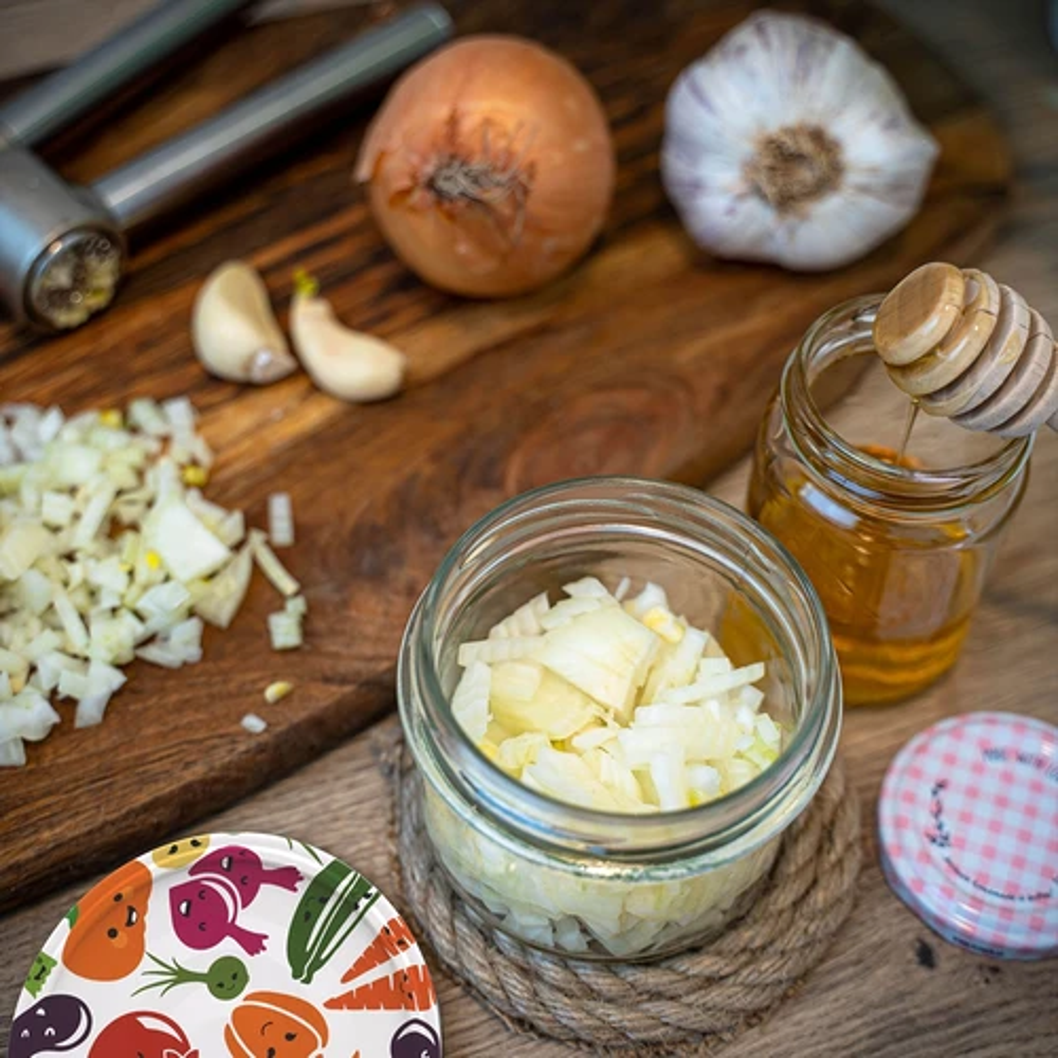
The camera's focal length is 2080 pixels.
**Question:** Tell me the distance from the viewpoint to the honey jar seen at [883, 508]. Give it in millimetres. Roughly is fine. Use a full sentence.
**Answer:** From where the picture was taken, the honey jar seen at [883, 508] is about 458 mm away.

**Question:** Quick one: depth of the whole onion seen at [489, 166] (millimetres)? Roughly is fine. Use a full sentence.
**Answer:** Looking through the camera, the whole onion seen at [489, 166] is about 541 mm away.

**Question:** depth of the jar rim seen at [593, 819]
Give it in millimetres. Roughly is fine. Use a full sentence.
**Answer:** The z-distance from the camera to the jar rim seen at [593, 819] is 400 mm.

**Question:** Quick one: depth of the point at [106, 489] (millimetres)? Roughly is fine. Use a full sentence.
**Answer:** Measured from the camera, the point at [106, 489] is 524 mm away.

